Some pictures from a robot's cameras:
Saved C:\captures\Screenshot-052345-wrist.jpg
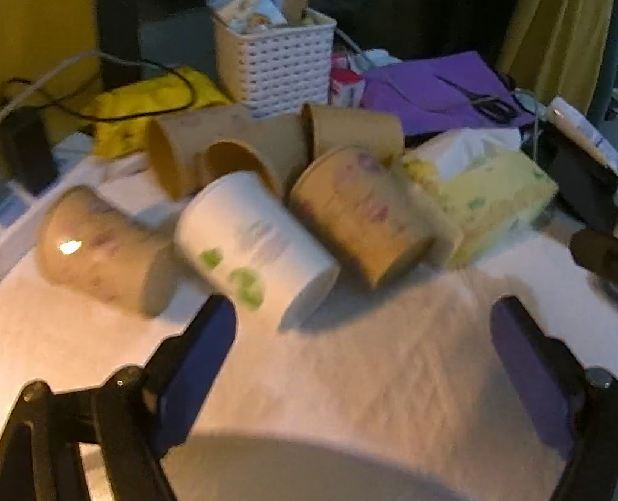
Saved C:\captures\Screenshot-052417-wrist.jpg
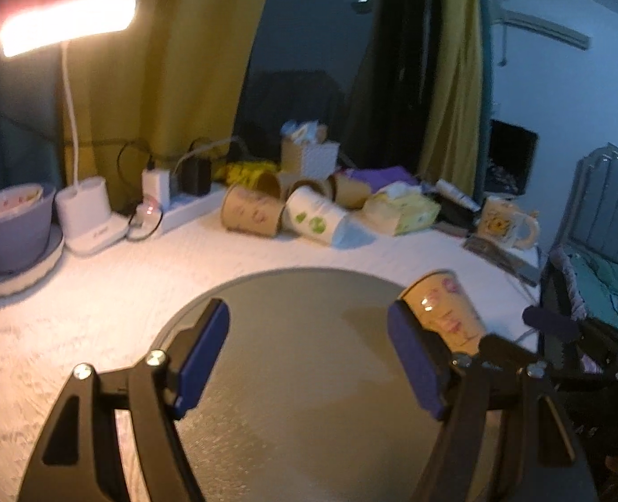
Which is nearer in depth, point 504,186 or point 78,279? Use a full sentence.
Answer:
The nearer to the camera, of point 504,186 and point 78,279, is point 78,279.
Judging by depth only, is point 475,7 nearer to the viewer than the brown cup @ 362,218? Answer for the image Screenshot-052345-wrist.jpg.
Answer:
no
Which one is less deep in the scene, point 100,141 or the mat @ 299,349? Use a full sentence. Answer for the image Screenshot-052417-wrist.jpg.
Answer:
Between the mat @ 299,349 and point 100,141, the nearer to the camera turns out to be the mat @ 299,349.
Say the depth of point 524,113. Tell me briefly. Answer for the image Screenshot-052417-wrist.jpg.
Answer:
Measured from the camera, point 524,113 is 53.9 inches away.
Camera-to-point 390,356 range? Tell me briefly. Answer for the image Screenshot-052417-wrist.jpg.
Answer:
The image puts point 390,356 at a depth of 8.8 inches.
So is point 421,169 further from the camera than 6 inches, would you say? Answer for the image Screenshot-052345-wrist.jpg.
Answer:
yes
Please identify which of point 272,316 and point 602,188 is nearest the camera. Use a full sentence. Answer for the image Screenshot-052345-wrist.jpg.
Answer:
Checking point 272,316 against point 602,188, the one with less depth is point 272,316.
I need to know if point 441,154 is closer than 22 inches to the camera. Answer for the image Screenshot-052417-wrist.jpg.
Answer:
no
